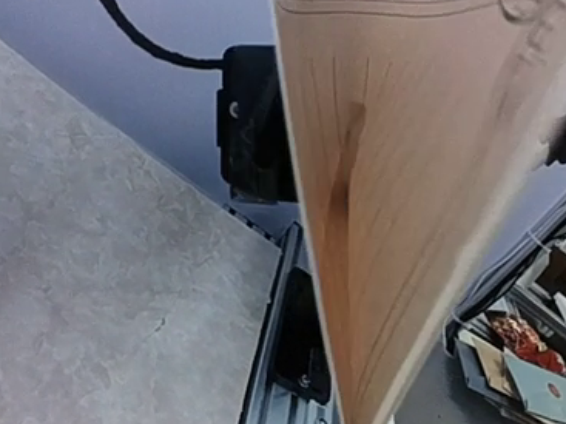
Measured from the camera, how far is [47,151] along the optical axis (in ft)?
1.81

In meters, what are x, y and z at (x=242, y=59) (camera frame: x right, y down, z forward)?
(-0.018, -0.066, 0.230)

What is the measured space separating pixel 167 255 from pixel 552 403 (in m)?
0.60

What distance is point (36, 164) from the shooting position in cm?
52.6

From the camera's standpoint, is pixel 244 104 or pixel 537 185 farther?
pixel 537 185

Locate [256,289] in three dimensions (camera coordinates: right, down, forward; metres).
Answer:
(-0.030, 0.088, 0.618)

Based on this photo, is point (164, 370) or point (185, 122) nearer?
point (164, 370)

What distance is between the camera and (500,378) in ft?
2.39

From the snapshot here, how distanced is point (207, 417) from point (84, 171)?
0.967ft

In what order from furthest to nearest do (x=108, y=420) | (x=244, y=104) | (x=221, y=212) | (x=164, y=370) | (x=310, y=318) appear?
(x=221, y=212), (x=310, y=318), (x=164, y=370), (x=108, y=420), (x=244, y=104)

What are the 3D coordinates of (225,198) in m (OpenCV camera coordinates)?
(-0.080, -0.019, 0.760)

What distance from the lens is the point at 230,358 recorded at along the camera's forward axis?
50.5 cm

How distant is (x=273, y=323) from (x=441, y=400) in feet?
0.85

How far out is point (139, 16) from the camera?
68.4 centimetres

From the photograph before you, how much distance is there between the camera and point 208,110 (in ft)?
2.40

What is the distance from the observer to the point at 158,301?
50.2 cm

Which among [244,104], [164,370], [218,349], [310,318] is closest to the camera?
[244,104]

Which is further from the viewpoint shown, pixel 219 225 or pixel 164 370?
pixel 219 225

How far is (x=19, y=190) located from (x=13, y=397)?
8.63 inches

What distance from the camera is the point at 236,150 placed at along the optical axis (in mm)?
240

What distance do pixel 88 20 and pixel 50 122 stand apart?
0.623ft

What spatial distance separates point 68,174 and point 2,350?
0.24m

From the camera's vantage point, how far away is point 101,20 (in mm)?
694
